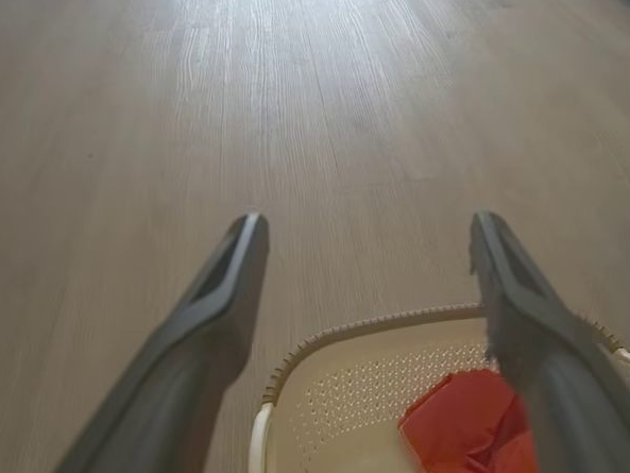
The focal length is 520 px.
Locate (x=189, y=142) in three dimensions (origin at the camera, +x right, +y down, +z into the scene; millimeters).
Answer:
(-204, -154, 878)

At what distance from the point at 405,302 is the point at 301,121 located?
1.337ft

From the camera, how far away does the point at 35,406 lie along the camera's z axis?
1.954ft

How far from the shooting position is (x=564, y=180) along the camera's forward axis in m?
0.762

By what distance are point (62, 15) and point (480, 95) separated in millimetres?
992

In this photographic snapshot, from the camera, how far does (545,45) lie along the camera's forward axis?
1035 mm

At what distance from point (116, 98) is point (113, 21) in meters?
0.345

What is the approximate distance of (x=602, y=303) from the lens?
0.613 metres

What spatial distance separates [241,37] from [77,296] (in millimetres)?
672

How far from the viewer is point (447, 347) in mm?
473

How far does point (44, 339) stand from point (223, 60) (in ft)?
2.081

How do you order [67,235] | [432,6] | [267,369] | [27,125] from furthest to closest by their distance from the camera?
1. [432,6]
2. [27,125]
3. [67,235]
4. [267,369]

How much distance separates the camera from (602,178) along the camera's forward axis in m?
0.761

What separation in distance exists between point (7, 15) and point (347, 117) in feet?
3.042

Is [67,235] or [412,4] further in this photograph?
[412,4]

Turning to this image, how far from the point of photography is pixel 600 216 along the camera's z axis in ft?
2.324

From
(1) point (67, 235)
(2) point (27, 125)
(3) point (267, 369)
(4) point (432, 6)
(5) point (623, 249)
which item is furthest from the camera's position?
(4) point (432, 6)

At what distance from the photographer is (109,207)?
78.9cm

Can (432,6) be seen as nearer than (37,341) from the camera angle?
No

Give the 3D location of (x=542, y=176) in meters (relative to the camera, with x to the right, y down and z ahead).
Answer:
(0.351, -0.090, 0.772)

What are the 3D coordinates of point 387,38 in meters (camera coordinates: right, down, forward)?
(0.153, -0.428, 1.086)

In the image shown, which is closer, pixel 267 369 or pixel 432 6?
pixel 267 369

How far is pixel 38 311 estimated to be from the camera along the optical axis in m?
0.676
